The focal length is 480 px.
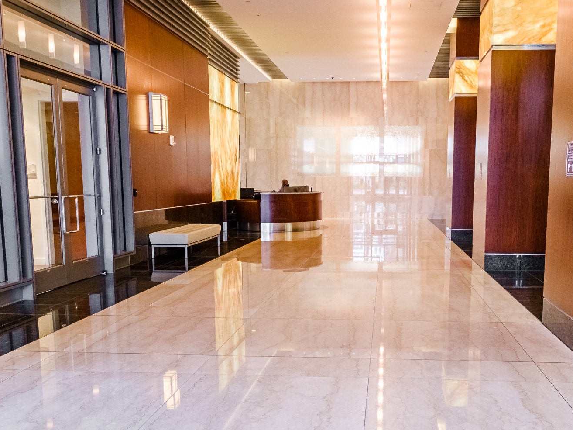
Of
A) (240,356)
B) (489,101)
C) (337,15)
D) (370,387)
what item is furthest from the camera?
(337,15)

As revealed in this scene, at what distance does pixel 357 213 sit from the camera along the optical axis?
654 inches

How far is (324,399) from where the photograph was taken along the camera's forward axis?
3.08 metres

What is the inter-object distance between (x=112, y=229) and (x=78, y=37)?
284 centimetres

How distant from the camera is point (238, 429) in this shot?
109 inches

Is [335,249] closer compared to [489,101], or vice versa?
[489,101]

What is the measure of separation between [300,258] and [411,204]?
1052 centimetres

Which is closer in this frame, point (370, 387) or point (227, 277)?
point (370, 387)

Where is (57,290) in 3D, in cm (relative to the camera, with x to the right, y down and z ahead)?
(-292, 95, 639)

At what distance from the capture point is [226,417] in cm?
290

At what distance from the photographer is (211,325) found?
463cm

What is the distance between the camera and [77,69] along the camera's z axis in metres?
6.82

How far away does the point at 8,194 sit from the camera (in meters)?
5.44

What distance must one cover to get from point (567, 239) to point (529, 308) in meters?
1.24

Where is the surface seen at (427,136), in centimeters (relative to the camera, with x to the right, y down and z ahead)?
(525, -293, 1748)

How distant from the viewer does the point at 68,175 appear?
688cm

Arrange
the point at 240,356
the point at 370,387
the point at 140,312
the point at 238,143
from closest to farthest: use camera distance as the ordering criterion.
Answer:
the point at 370,387, the point at 240,356, the point at 140,312, the point at 238,143

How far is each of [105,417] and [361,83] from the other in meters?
16.5

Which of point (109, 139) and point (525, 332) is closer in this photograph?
point (525, 332)

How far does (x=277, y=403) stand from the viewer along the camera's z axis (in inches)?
120

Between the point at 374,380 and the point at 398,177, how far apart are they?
15.1 metres

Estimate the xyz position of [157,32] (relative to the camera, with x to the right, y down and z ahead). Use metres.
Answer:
(-2.39, -3.42, 8.86)

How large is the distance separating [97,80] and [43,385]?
4.94m
